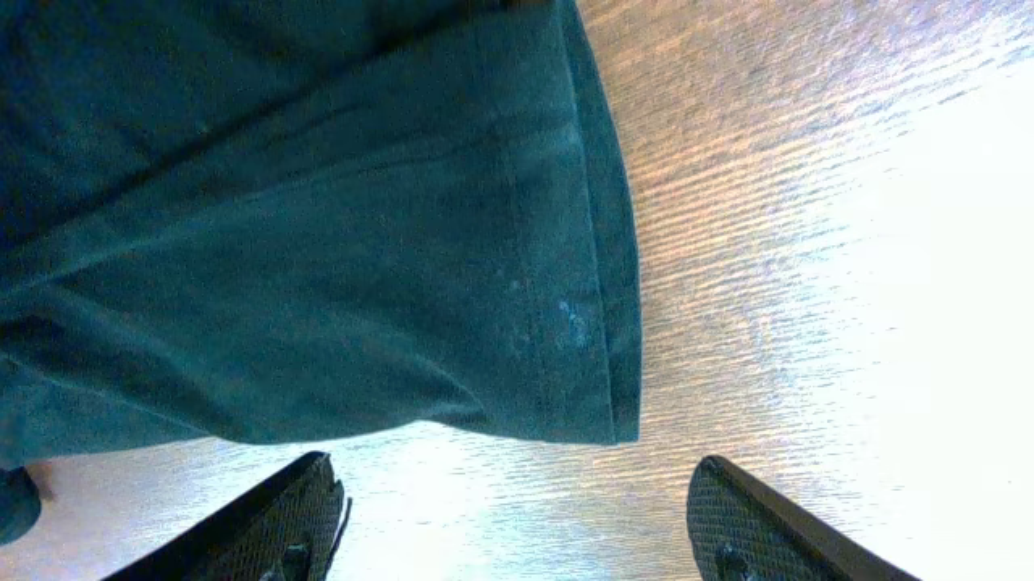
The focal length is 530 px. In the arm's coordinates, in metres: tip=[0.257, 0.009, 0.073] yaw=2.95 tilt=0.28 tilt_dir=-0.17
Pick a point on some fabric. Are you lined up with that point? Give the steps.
Fabric: at (317, 233)
Where the gripper would land: (583, 299)
Gap right in the image ≈ -0.093 m
Gap up in the image ≈ 0.013 m
Image right, in the arm's axes = (cos(yaw), sin(yaw)) = (cos(2.95), sin(2.95)) = (-0.982, 0.190)
Image up, in the arm's axes = (-sin(yaw), cos(yaw)) = (-0.190, -0.982)
Move = gap right × image right + gap up × image up = -0.093 × (-0.982, 0.190) + 0.013 × (-0.190, -0.982) = (0.089, -0.030) m
Goal = tip + move = (0.257, 0.009) + (0.089, -0.030) = (0.346, -0.021) m
Length of the move = √(0.089² + (-0.030)²) = 0.094 m
Lined up (within 0.02 m)? 0.094 ≥ 0.02, so no
